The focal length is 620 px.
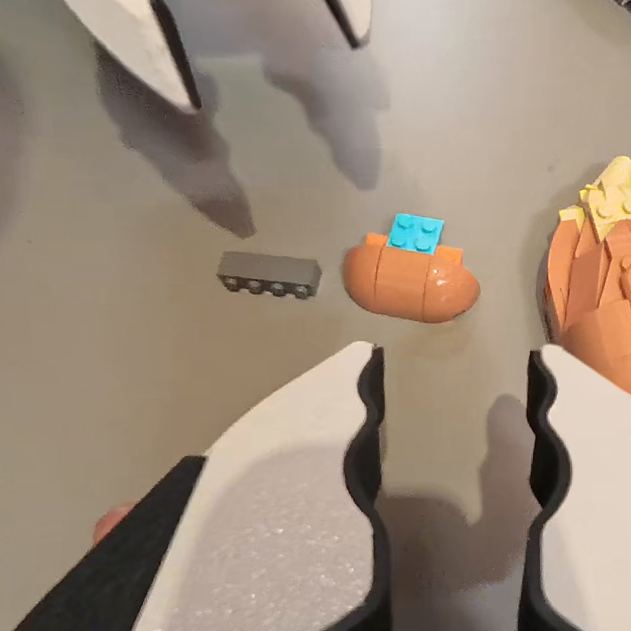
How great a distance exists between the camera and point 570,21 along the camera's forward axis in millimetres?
253

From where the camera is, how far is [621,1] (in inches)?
9.86

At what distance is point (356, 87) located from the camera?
260 millimetres

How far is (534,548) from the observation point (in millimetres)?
73

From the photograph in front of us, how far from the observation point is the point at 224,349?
0.215 meters

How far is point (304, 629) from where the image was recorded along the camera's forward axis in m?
0.067

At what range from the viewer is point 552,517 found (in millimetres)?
77

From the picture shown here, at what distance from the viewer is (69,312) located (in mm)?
236

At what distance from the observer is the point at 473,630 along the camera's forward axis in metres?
0.152
